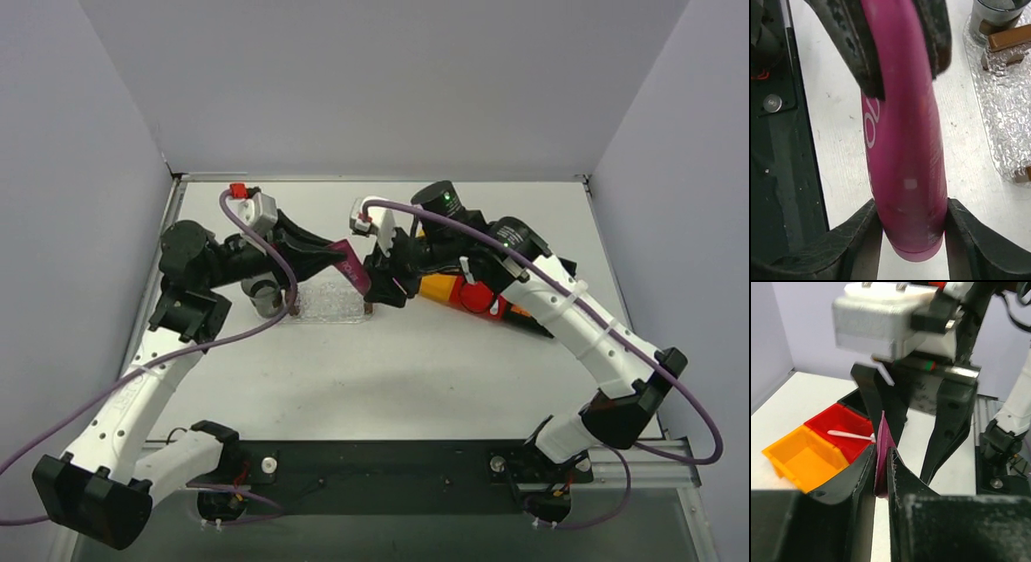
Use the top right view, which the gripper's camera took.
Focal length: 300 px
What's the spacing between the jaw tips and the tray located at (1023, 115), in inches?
That's about 13.6 in.
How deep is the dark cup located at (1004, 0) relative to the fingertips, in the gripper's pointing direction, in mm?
Looks like 364 mm.
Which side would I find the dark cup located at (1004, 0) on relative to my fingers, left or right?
Confirmed: right.
